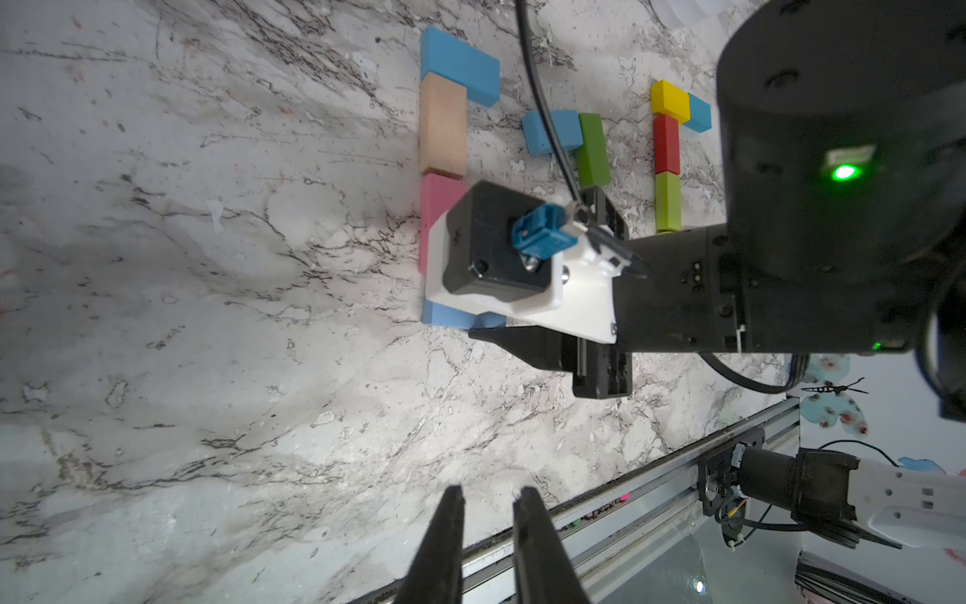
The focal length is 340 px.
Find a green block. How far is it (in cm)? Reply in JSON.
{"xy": [591, 154], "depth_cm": 30.7}
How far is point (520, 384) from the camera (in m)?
0.277
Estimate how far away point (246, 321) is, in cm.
17.6
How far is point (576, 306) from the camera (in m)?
0.132
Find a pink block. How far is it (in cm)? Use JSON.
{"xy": [444, 192], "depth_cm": 22.4}
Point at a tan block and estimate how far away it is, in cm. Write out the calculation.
Pixel: (440, 93)
Opposite edges: (443, 174), (444, 78)
Size in pixels = sqrt((444 - 443)**2 + (174 - 78)**2) = 96 px
Physical size ~ 6.2 cm
Distance = focal length * physical size / size in pixels = 340 * 6.2 / 96 = 22.0 cm
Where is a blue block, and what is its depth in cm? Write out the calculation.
Pixel: (451, 57)
Opposite edges: (421, 51), (500, 84)
Size in pixels = sqrt((500 - 421)**2 + (84 - 51)**2) = 86 px
Physical size ~ 6.0 cm
Distance = focal length * physical size / size in pixels = 340 * 6.0 / 86 = 23.7 cm
